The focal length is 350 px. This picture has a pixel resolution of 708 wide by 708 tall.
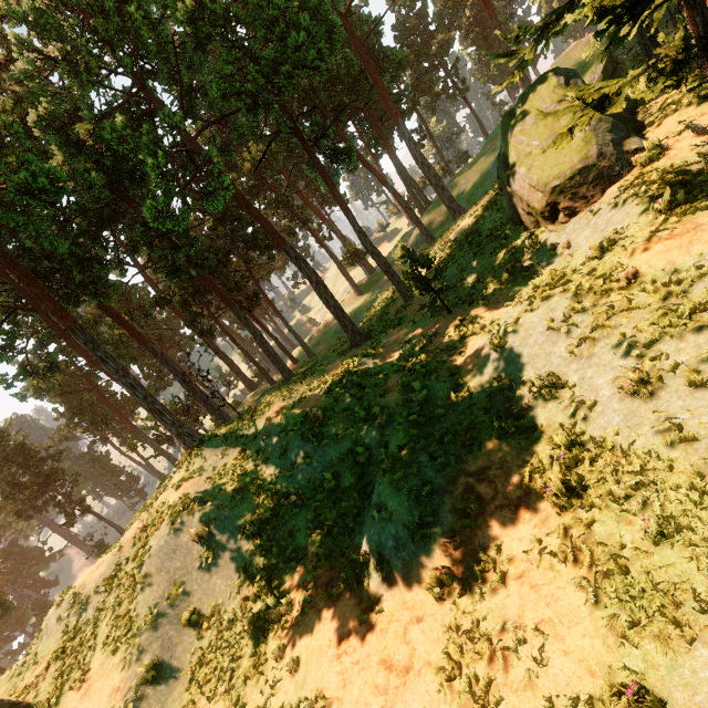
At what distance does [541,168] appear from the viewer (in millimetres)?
11273

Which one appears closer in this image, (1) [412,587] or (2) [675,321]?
(2) [675,321]

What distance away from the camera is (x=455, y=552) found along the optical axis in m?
7.12

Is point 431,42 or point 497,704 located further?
point 431,42

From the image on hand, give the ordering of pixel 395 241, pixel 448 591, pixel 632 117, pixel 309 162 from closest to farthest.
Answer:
pixel 448 591 < pixel 632 117 < pixel 309 162 < pixel 395 241

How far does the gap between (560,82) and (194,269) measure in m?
21.4

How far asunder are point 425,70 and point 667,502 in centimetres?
7487

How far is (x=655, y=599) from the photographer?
14.6ft

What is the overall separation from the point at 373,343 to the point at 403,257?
242 inches

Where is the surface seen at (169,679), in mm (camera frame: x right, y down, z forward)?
(-5317, 9404, 10219)

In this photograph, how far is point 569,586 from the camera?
5250 millimetres

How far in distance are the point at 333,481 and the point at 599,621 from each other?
26.8 feet

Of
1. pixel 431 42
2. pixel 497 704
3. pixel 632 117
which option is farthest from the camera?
pixel 431 42

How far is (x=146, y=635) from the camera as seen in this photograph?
11.2 m

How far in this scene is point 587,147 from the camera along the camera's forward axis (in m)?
10.2

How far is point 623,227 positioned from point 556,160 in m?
3.76

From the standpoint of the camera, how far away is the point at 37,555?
204 feet

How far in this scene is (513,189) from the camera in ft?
41.6

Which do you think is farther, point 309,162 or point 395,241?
point 395,241

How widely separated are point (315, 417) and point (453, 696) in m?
9.31

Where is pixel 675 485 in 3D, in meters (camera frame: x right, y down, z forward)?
(4.59, 1.87, 5.05)

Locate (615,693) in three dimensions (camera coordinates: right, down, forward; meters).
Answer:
(2.98, 3.86, 4.03)

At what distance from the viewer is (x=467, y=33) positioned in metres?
61.0
